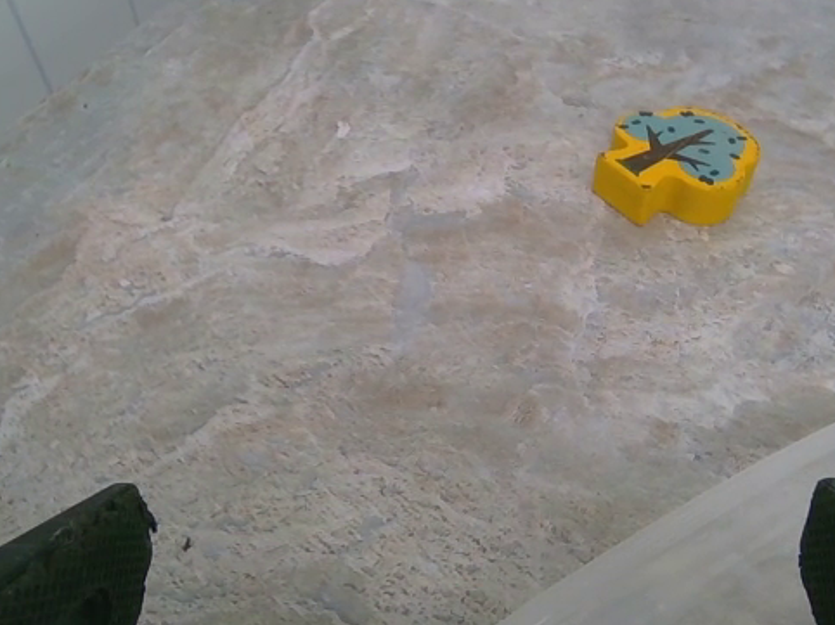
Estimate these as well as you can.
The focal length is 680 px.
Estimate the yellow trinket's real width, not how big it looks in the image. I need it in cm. 5.2
